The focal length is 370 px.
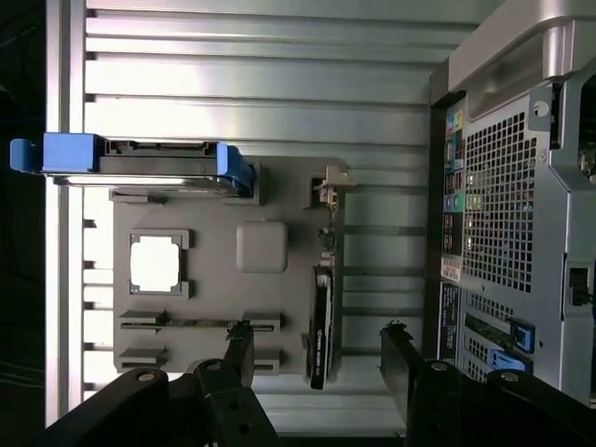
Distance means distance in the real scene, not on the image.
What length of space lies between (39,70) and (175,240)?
1.246 metres

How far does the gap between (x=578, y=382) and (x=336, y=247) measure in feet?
0.524

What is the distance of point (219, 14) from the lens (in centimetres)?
34.7

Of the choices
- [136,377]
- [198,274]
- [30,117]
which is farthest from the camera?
[30,117]

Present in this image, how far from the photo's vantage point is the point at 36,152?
0.192 m

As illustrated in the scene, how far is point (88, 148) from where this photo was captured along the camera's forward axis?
19.0cm

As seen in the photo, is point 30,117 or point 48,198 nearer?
point 48,198

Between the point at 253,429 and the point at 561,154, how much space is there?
216 mm

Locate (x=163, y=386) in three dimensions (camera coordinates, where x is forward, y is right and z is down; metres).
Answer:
(0.096, -0.035, 0.042)

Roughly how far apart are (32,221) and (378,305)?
4.172 feet

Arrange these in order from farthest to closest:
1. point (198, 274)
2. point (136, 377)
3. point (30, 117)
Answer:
point (30, 117)
point (198, 274)
point (136, 377)

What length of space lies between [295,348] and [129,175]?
0.229m

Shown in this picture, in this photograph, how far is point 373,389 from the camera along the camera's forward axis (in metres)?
0.359

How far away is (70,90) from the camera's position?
0.347 metres

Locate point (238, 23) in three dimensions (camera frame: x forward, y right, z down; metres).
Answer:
(0.347, -0.055, -0.195)

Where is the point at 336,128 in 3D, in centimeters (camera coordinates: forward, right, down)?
(35.1, 3.8, -9.5)

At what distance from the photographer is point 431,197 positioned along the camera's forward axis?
0.338 metres

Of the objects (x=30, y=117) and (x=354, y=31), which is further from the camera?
(x=30, y=117)

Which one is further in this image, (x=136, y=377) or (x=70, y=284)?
(x=70, y=284)

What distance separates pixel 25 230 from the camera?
1.196 metres

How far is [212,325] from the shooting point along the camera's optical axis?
328 mm

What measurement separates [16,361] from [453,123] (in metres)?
1.500

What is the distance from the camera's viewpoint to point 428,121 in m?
0.339
